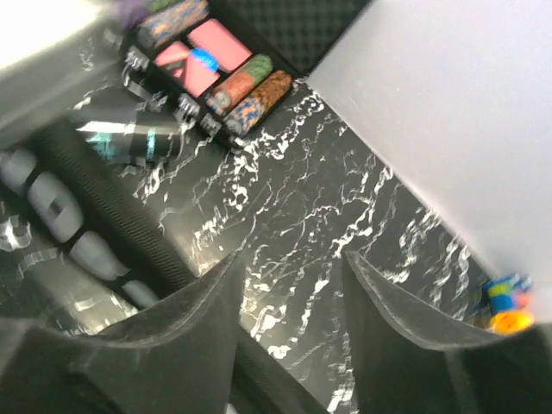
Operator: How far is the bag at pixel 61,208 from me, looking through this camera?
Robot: Approx. 24.1 centimetres
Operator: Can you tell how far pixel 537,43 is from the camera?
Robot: Approx. 54.2 centimetres
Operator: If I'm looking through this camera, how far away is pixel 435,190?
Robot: Approx. 78.5 centimetres
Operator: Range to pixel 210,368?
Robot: Approx. 9.3 centimetres
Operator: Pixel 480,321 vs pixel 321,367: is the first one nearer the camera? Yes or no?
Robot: No
